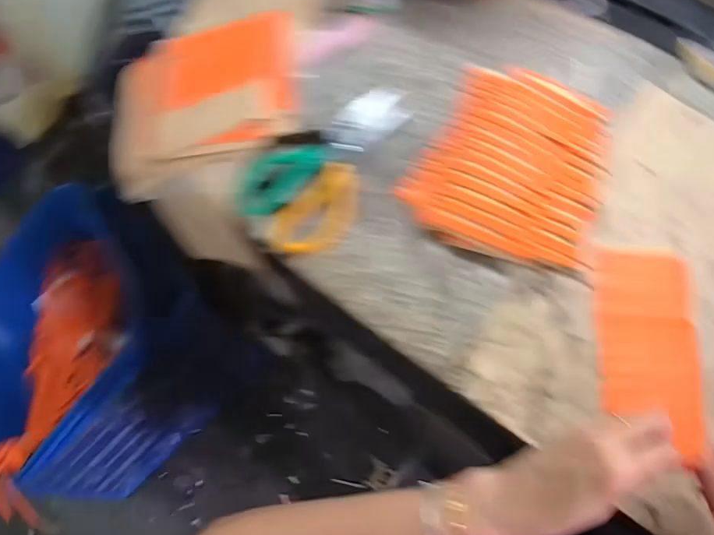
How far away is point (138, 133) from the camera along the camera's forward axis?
0.570m

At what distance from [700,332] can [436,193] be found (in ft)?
0.912

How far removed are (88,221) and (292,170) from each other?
711mm

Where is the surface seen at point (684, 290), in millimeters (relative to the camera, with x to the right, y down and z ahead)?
(291, 24, 356)

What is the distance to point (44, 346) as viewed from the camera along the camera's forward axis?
93.2 centimetres

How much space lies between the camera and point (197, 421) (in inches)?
42.15

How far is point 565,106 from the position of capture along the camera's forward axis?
1.459 feet

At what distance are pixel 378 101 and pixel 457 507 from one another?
0.417 m

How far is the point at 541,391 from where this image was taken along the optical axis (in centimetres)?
36.0

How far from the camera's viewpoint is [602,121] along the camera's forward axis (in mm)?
435

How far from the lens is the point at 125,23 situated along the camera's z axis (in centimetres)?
65.3

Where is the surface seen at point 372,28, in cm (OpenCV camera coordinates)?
(1.8, -31.3, 57.6)

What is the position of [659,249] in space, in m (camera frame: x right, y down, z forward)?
(0.277, -0.014, 0.377)

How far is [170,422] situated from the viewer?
102.6cm

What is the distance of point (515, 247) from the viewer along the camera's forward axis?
0.403m

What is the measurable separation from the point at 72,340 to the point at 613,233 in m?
1.019
